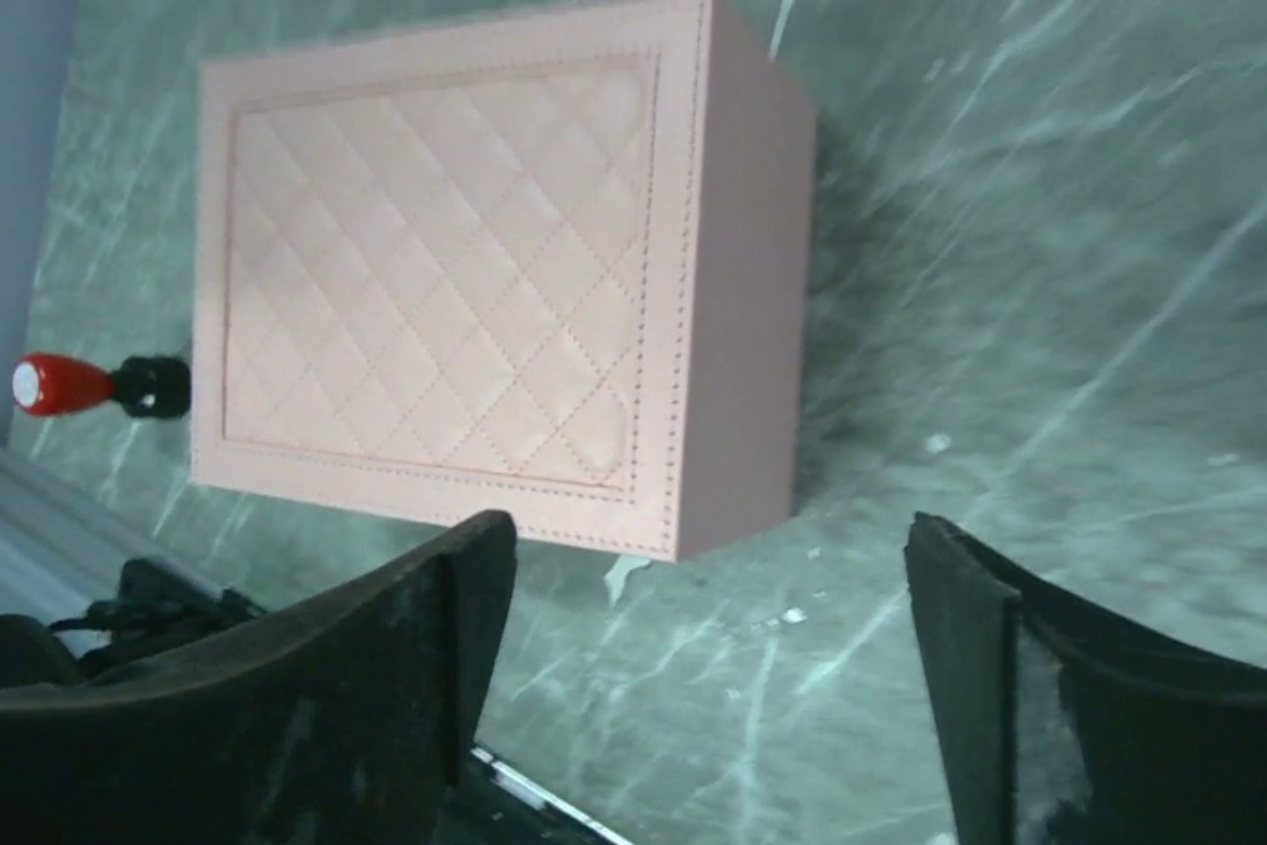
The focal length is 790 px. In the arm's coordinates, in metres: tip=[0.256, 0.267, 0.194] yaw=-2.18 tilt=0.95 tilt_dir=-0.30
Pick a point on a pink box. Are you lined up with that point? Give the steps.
Pink box: pixel (508, 190)
Going straight down, the gripper lands at: (908, 486)
Gap right in the picture ≈ -0.109 m
Gap up in the picture ≈ 0.100 m
Picture right, in the arm's axes = (cos(yaw), sin(yaw)) = (cos(-2.18), sin(-2.18)) = (-0.572, -0.820)
Picture up, in the arm's axes = (-sin(yaw), cos(yaw)) = (0.820, -0.572)
Move = gap right * picture right + gap up * picture up = -0.109 * (-0.572, -0.820) + 0.100 * (0.820, -0.572) = (0.144, 0.032) m
New position = tip + move = (0.256, 0.267) + (0.144, 0.032) = (0.400, 0.299) m
Length of the move = sqrt(0.144^2 + 0.032^2) = 0.148 m
Lined up (within 0.02 m)? 0.148 >= 0.02, so no
